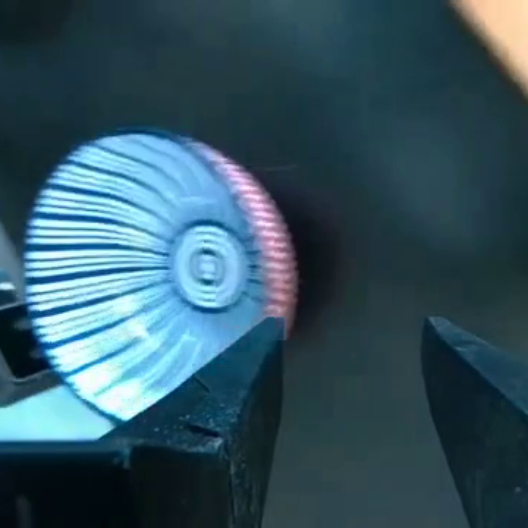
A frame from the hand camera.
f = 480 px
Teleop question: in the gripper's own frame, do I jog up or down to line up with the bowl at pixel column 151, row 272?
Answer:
down
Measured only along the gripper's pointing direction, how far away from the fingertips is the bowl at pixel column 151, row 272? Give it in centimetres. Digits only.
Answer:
10.8
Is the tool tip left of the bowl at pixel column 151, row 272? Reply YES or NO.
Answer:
NO.
